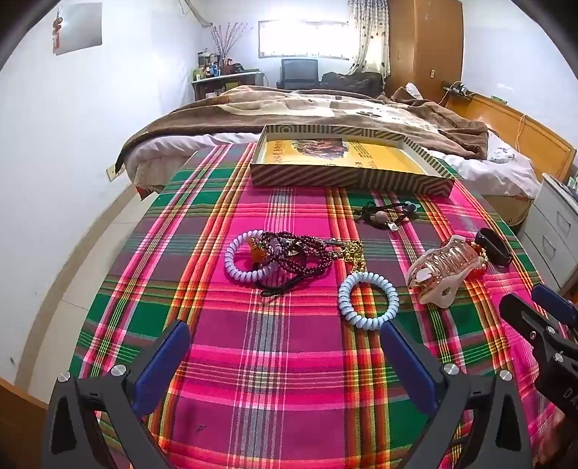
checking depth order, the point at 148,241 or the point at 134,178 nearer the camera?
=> It looks like the point at 148,241 is nearer.
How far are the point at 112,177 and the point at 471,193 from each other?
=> roughly 67.8 inches
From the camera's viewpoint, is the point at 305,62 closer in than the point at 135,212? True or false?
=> False.
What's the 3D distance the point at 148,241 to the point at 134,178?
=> The distance is about 24.5 inches.
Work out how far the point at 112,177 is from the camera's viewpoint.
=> It's 44.3 inches away.
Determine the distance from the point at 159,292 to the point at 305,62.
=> Close to 113.4 inches.
